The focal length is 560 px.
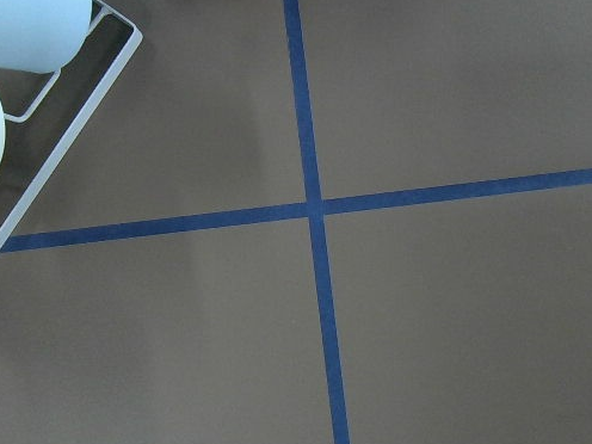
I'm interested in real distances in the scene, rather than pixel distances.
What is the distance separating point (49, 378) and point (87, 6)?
0.24 meters

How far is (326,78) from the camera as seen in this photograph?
0.36m

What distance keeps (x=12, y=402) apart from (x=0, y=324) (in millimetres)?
53

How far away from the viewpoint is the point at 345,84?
14.36 inches

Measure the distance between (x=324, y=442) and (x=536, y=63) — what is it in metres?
0.28

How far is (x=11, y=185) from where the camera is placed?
0.37 m

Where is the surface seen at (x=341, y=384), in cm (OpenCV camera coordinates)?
(3.0, 10.6, 36.0)

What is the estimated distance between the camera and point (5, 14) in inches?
9.64

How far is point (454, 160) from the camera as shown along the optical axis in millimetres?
362

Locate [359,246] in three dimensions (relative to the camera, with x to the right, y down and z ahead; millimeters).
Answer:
(42, 16, 362)

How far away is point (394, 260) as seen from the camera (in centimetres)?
36.1

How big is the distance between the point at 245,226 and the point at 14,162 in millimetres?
157

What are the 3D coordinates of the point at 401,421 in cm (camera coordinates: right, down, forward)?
(6.9, 13.0, 35.8)

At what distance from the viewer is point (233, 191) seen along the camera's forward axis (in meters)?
0.36

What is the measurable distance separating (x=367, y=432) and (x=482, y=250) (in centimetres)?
14.1

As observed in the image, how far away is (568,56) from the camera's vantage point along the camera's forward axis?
0.36 meters

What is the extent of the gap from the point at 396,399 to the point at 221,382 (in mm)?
115

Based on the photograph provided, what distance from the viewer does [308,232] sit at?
1.191 feet
